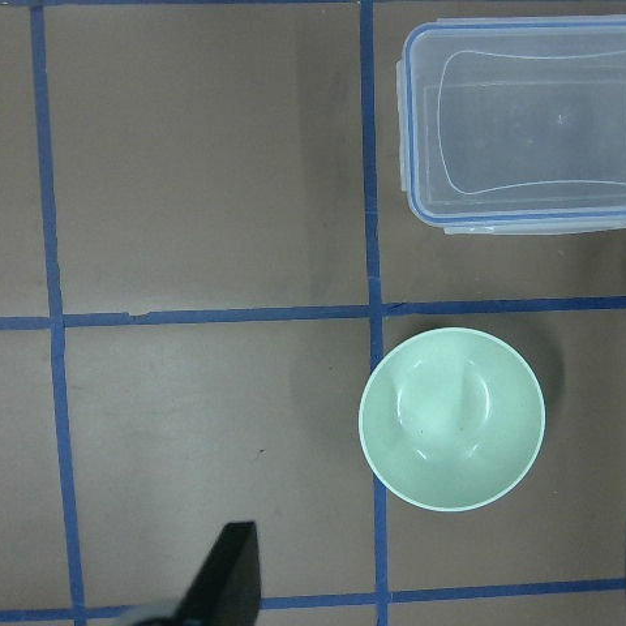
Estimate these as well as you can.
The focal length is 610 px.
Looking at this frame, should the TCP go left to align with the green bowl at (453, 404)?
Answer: no
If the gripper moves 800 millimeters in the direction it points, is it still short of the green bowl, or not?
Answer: no
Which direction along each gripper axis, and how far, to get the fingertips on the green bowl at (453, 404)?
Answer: right 34 millimeters, down 50 millimeters and forward 315 millimeters
